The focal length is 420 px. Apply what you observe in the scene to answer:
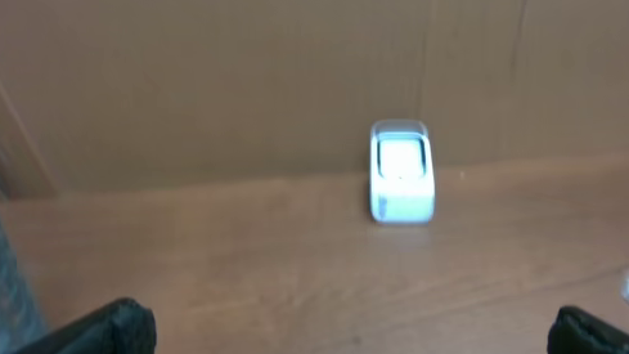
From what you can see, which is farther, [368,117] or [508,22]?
[368,117]

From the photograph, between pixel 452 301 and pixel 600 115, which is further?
pixel 600 115

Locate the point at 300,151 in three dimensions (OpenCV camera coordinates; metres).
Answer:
(-0.023, -0.044, 0.728)

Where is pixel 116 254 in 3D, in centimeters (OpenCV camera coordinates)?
(-27.3, 10.7, 60.1)

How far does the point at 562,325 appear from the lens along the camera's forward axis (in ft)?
0.287

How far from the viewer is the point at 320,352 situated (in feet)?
1.474

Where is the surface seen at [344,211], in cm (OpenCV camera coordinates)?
(4.6, 5.3, 63.9)

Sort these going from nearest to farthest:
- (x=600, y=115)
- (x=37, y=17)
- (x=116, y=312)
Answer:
(x=116, y=312)
(x=37, y=17)
(x=600, y=115)

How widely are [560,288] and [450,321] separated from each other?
15.0cm

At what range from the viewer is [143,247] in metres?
0.607

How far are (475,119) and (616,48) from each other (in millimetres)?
240

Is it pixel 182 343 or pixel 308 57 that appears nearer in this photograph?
pixel 182 343

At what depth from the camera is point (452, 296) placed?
0.493m

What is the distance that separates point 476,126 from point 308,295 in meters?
0.408

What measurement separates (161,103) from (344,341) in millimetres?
462

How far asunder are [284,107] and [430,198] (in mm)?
272

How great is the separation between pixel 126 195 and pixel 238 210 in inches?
7.91

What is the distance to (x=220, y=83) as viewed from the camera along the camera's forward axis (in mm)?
658

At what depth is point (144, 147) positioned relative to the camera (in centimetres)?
72.9

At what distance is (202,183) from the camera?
2.394ft

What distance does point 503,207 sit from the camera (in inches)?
24.23

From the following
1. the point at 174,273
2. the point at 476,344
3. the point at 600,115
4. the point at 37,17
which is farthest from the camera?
the point at 600,115

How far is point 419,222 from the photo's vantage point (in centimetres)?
60.6
